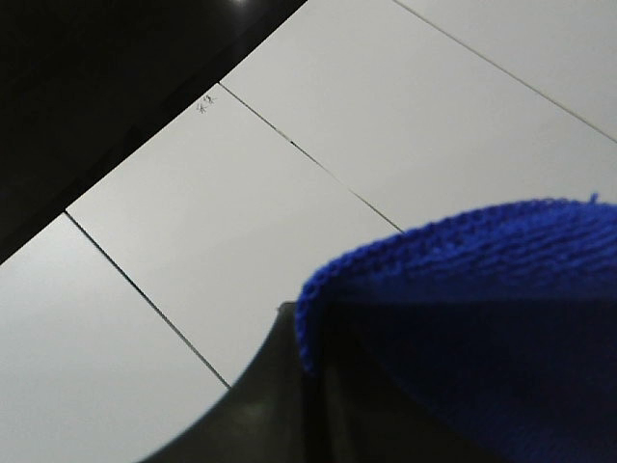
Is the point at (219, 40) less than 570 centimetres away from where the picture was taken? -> Yes.
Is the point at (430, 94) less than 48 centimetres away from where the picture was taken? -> No.
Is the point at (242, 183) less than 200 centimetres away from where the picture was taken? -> Yes.
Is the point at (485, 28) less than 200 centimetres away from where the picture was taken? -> Yes.
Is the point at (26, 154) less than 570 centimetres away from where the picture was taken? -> Yes.
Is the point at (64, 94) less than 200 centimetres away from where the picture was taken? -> No.
